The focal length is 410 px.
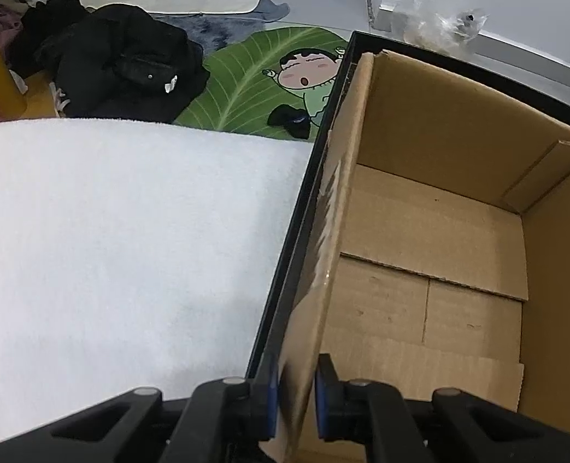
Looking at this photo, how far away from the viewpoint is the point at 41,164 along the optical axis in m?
0.27

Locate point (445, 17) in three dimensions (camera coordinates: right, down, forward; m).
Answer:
(0.411, -0.573, 0.904)

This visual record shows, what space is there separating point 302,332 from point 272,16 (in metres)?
1.15

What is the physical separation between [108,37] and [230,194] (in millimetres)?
689

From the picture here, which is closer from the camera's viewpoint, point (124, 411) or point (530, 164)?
point (124, 411)

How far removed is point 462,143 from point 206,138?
17.6cm

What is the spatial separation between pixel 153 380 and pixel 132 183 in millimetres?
132

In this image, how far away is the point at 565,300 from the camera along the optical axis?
0.19 meters

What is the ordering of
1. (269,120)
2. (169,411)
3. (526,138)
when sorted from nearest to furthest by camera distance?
(169,411)
(526,138)
(269,120)

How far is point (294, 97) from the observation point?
36.48 inches

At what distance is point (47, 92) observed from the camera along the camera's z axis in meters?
0.86

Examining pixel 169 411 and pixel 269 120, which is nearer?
pixel 169 411

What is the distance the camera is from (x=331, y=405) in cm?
9.7

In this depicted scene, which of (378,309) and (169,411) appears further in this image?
(378,309)

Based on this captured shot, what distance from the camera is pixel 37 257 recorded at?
0.23m

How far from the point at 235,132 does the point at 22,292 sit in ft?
2.26

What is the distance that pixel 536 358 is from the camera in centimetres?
20.1

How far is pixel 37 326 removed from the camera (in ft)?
0.71

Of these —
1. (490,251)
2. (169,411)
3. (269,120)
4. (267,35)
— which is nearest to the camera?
(169,411)

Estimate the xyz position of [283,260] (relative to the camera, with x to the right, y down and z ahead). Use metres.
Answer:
(-0.001, 0.016, 0.222)

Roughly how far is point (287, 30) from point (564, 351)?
108.7 cm

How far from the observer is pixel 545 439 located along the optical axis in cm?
6.0

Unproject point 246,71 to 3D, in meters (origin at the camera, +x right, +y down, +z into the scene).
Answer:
(-0.096, -0.398, 0.956)
